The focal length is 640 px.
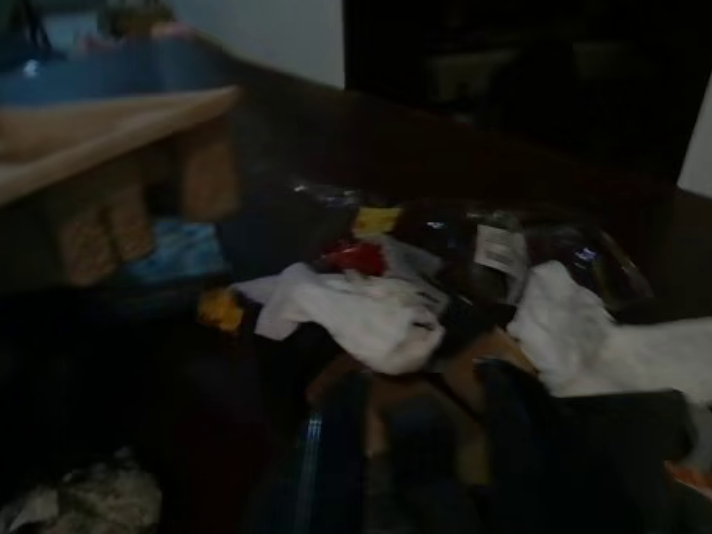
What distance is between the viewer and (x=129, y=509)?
0.214 meters

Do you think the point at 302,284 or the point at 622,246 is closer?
the point at 302,284

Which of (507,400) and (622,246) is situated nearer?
(507,400)

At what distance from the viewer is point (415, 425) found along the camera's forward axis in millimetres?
148

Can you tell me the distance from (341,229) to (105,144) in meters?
0.186

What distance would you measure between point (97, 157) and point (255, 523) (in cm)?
16.6

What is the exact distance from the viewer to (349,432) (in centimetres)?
8.7

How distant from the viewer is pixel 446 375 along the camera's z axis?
24.1 cm

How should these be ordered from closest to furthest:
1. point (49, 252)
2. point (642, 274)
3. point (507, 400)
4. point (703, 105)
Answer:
point (507, 400), point (49, 252), point (642, 274), point (703, 105)

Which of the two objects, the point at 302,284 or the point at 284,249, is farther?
the point at 284,249

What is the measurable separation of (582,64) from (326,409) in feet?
2.771

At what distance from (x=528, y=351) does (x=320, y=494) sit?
0.642 ft

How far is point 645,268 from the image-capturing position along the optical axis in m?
0.330

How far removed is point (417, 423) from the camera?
5.83 inches

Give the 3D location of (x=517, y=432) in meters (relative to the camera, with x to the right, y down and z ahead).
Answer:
(0.023, 0.023, 0.086)

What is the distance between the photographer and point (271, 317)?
0.254m

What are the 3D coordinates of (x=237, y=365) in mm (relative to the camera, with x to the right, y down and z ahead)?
(-55, 46, 291)

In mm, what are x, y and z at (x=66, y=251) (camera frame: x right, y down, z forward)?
(-99, -5, 219)

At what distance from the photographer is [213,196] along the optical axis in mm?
265

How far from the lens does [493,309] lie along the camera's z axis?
30.3 centimetres

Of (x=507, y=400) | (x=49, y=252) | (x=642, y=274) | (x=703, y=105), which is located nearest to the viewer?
(x=507, y=400)

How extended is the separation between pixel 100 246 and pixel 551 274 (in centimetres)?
18.9
